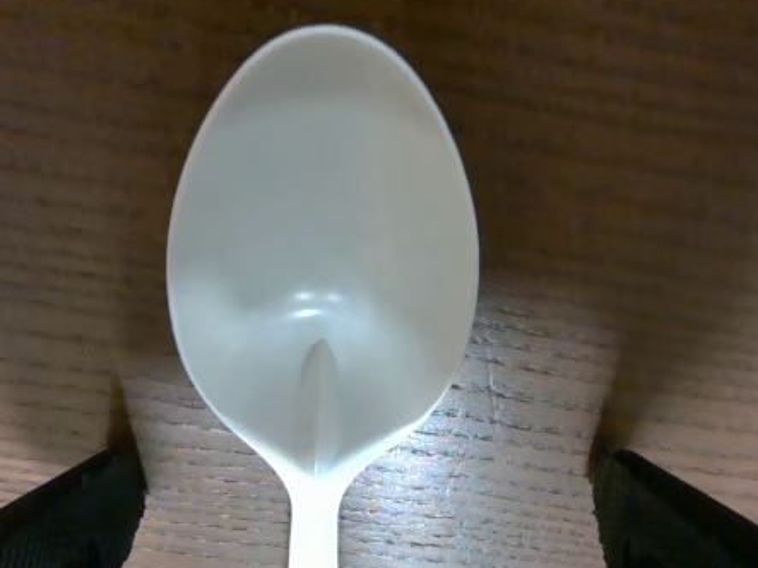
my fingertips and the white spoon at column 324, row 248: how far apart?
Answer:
45 mm
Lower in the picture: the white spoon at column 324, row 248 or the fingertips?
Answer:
the fingertips
